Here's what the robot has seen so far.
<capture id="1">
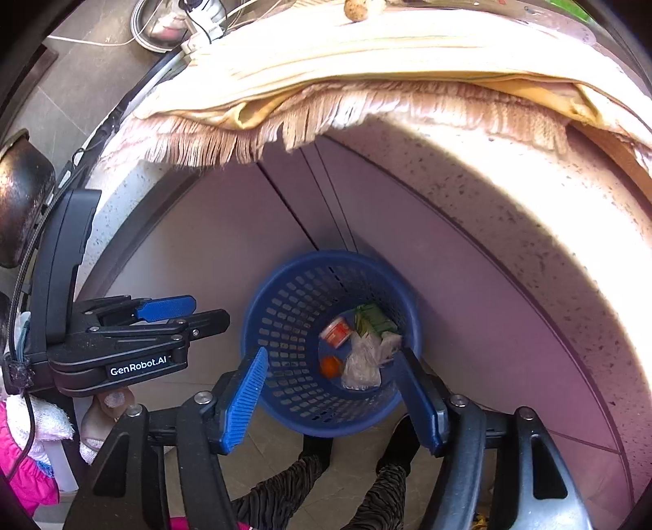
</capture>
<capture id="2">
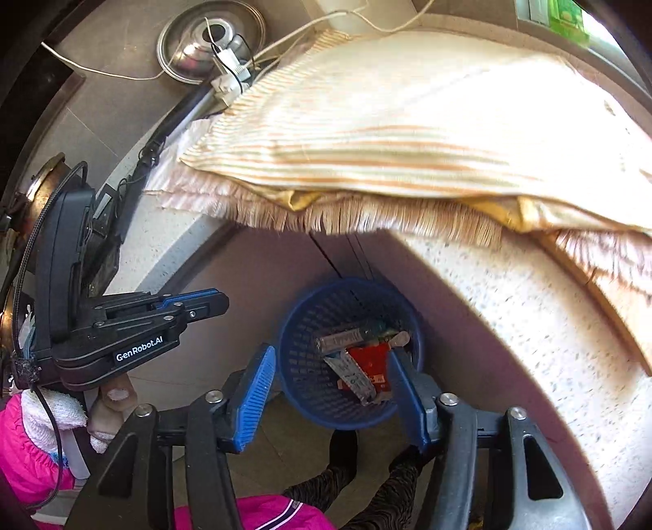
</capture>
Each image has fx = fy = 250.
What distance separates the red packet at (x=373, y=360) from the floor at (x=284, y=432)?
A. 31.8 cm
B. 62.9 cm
B.
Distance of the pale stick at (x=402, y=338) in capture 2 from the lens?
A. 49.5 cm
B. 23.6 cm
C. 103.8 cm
A.
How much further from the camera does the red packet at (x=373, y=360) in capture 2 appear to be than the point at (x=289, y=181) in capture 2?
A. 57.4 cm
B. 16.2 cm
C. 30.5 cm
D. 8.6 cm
C.
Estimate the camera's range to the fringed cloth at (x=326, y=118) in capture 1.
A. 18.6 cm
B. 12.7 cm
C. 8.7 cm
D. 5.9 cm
C.
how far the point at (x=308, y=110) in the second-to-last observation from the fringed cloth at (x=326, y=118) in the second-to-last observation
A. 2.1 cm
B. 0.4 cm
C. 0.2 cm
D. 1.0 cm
A.
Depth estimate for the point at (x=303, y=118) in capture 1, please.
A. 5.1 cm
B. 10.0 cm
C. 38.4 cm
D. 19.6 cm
B.
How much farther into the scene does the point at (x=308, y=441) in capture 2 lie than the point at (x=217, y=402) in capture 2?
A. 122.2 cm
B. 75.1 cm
B.
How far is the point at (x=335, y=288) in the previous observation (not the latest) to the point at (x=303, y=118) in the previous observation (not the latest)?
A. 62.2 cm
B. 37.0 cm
B.
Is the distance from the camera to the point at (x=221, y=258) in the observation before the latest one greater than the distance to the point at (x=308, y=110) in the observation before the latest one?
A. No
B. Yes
B.
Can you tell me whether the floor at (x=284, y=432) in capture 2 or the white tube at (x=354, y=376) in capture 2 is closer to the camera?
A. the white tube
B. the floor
A.
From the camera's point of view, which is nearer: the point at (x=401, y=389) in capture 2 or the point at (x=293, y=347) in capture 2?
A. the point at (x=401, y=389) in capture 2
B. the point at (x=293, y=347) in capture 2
A.
